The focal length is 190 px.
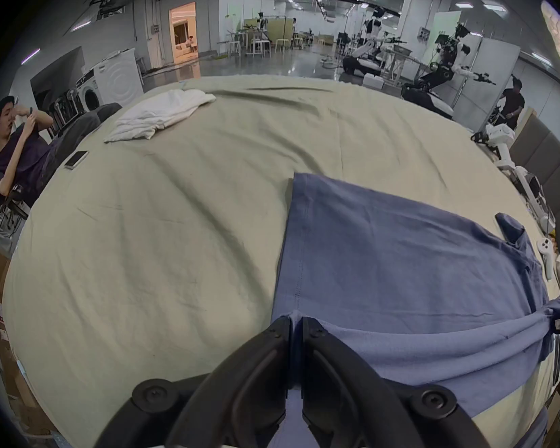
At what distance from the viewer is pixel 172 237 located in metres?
0.190

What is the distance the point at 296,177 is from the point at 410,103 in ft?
2.453

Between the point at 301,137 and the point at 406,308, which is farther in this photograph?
the point at 301,137

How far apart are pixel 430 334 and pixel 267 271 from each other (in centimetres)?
17.7

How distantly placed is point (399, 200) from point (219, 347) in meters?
0.269

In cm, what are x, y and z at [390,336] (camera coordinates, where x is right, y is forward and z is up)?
(9.7, 13.2, -10.0)

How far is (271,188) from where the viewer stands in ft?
0.752

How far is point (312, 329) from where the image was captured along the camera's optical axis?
85 millimetres

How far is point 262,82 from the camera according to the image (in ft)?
1.727

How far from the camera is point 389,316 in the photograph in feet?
0.473

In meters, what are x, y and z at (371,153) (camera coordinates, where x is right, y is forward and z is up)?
(0.151, 0.287, 0.123)

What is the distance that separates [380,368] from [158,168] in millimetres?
379

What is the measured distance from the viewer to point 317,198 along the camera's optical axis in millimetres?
219

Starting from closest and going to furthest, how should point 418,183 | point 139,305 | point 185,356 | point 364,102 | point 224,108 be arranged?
point 185,356
point 139,305
point 418,183
point 224,108
point 364,102

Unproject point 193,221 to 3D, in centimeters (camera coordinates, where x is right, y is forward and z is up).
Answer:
(-9.6, 20.1, 0.3)

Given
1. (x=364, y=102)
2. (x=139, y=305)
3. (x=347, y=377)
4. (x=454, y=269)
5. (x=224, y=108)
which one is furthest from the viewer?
(x=364, y=102)

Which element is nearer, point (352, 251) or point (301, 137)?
point (352, 251)

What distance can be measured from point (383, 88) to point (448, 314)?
347.5cm

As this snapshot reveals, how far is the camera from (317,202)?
0.215 metres

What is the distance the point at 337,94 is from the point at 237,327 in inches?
24.33

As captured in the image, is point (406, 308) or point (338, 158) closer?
point (406, 308)

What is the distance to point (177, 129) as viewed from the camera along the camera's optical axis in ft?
1.096

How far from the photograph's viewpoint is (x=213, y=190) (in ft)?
0.747
